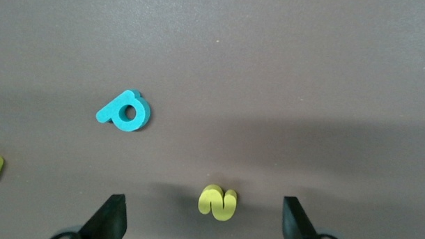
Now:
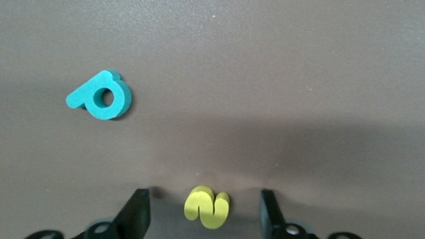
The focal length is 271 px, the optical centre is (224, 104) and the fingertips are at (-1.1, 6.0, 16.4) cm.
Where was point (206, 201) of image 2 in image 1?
[216, 197]
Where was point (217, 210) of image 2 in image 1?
[226, 204]
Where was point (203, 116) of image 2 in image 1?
[212, 125]
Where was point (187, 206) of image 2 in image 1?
[201, 202]
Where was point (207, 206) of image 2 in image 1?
[217, 202]
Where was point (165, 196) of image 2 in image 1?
[181, 193]
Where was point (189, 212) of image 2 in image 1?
[203, 207]
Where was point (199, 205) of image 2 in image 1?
[211, 201]
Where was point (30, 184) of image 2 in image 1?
[66, 188]
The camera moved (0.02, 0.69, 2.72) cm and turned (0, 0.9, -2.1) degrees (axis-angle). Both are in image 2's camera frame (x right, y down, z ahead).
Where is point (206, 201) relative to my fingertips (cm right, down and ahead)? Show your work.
In image 1: (216, 197)
Lens distortion: small
With the camera's turn undone = (216, 197) rotated by (0, -0.9, 2.1) degrees = (208, 197)
Disparity in y = 197 - 201 = -4 px, too small to triangulate
Depth by eye ≈ 15.0 cm
Right of the camera = (x - centre x) × depth / focal length = (206 - 224) × 15.0 / 271 = -1.0 cm
Down from the camera = (y - centre y) × depth / focal length = (201 - 104) × 15.0 / 271 = 5.4 cm
From the fingertips = (right, down, depth) - fingertips = (-1.0, 5.4, 15.0) - (-1.1, 6.0, 16.4) = (0.1, -0.6, -1.4) cm
Is that point where the fingertips would close? yes
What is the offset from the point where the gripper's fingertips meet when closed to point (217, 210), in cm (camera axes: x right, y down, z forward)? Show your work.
In image 1: (226, 204)
Lens distortion: small
With the camera's turn undone = (226, 204) rotated by (0, -0.9, 2.1) degrees = (218, 204)
Disparity in y = 204 - 210 = -6 px, too small to triangulate
Depth by eye ≈ 15.0 cm
Right of the camera = (x - centre x) × depth / focal length = (217 - 224) × 15.0 / 271 = -0.4 cm
Down from the camera = (y - centre y) × depth / focal length = (210 - 104) × 15.0 / 271 = 5.9 cm
From the fingertips = (right, down, depth) - fingertips = (-0.4, 5.9, 15.0) - (-1.1, 6.0, 16.4) = (0.7, -0.1, -1.4) cm
Is that point where the fingertips would close? yes
